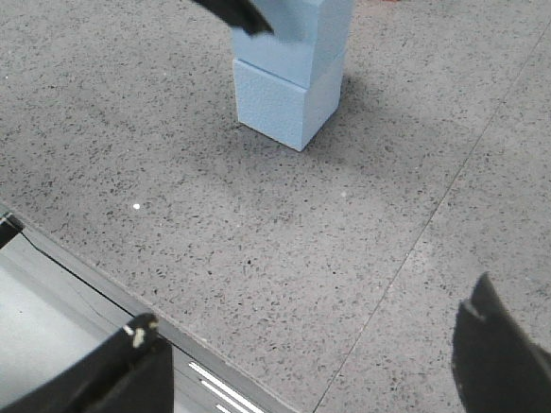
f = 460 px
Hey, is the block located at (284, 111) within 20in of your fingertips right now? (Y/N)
Y
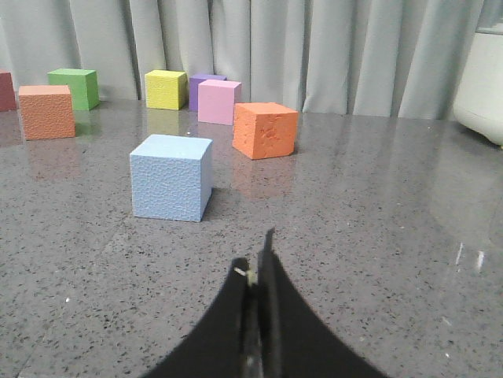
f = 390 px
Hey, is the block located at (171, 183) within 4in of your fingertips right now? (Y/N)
N
